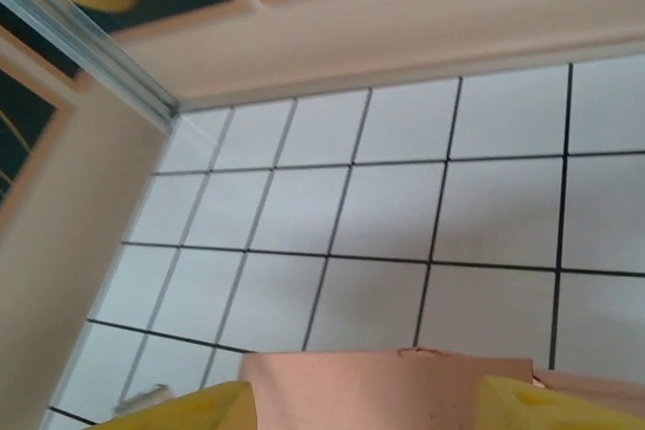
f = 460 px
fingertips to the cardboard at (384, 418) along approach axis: 4 cm.
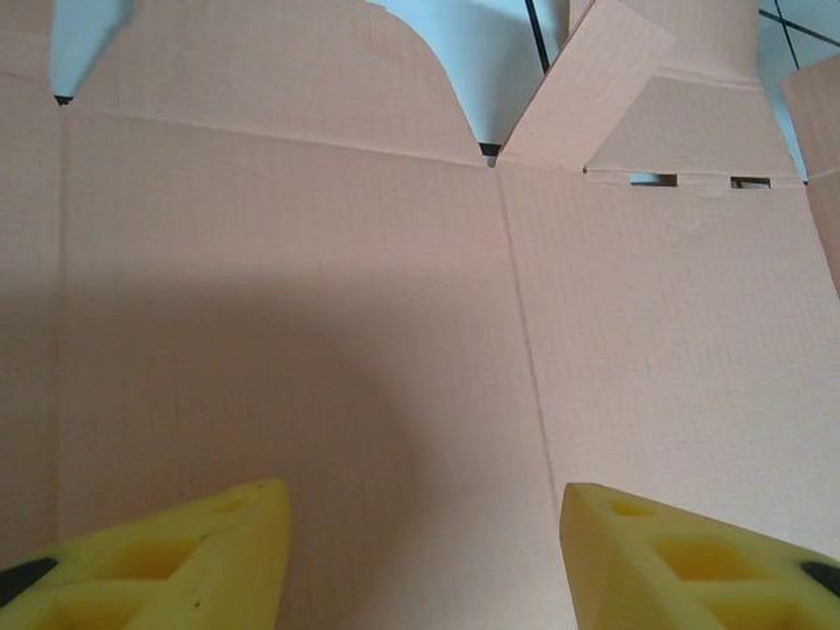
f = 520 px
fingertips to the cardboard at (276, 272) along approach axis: 3 cm.
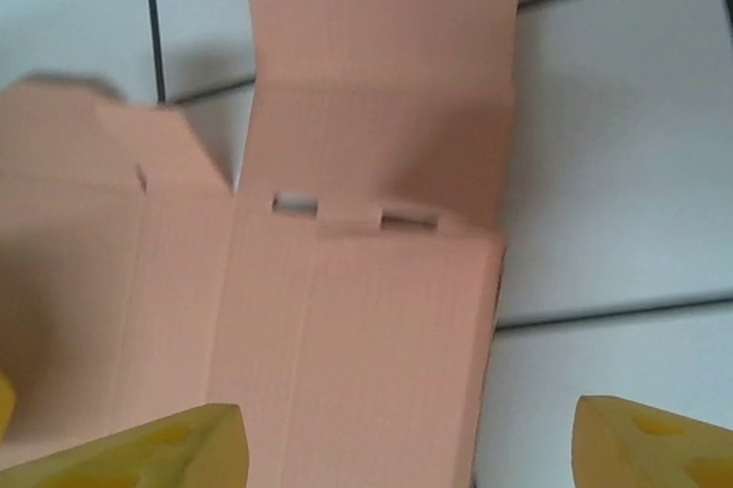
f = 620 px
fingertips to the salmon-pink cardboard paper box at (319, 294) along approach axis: 11 cm.
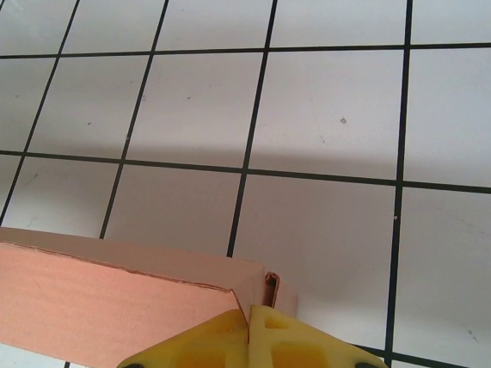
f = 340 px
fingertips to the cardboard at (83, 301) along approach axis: 2 cm.
